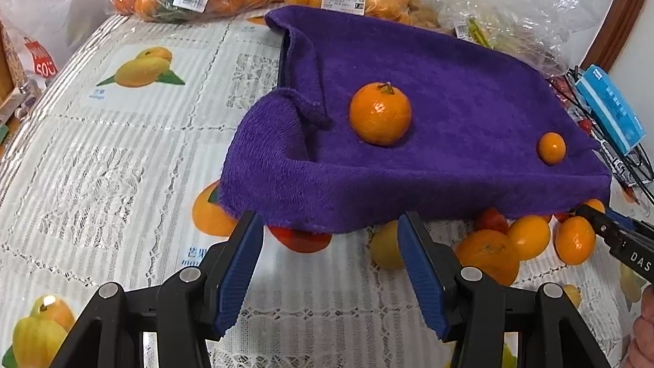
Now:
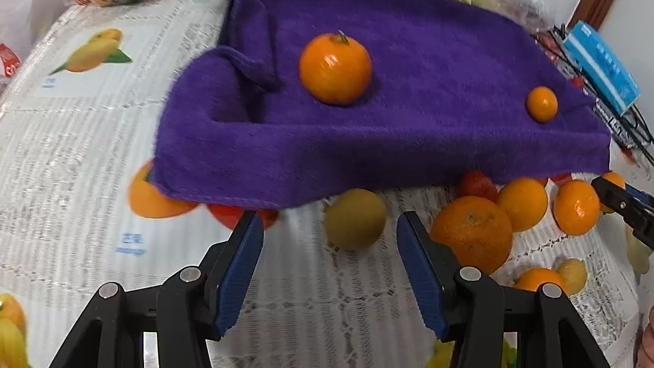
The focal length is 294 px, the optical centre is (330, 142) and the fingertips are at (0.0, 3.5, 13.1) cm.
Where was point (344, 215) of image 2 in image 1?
[385, 241]
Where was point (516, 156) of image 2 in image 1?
[526, 196]
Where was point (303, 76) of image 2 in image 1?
[352, 119]
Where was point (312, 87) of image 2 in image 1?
[360, 129]
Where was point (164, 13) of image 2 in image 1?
[212, 38]
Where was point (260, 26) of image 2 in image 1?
[310, 65]
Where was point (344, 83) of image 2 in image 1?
[389, 129]
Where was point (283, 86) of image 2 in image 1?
[331, 124]
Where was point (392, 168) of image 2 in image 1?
[424, 204]
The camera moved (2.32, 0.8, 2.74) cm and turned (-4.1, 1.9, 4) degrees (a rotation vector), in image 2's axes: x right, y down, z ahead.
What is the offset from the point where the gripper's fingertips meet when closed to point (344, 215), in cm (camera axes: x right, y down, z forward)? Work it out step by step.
Same point in image 1: (385, 241)
Lens distortion: too large to triangulate
Estimated depth: about 12.0 cm
Right of the camera = (x - centre x) * depth / focal length = (344 - 330) * 12.0 / 294 = 0.6 cm
Down from the camera = (y - centre y) * depth / focal length = (215 - 142) * 12.0 / 294 = 3.0 cm
From the fingertips = (right, down, depth) - fingertips = (0.6, 3.0, 12.0) - (0.0, 3.5, 13.1) = (0.6, -0.5, -1.1) cm
Between the fingers? yes
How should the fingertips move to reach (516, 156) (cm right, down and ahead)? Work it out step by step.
Same point in image 1: (526, 196)
Lens distortion: too large to triangulate
Estimated depth: about 15.8 cm
Right of the camera: about 11.7 cm
Down from the camera: about 0.9 cm
From the fingertips = (right, down, depth) - fingertips = (11.7, 0.9, 15.8) - (0.0, 3.5, 13.1) = (11.7, -2.6, 2.7) cm
Between the fingers? no
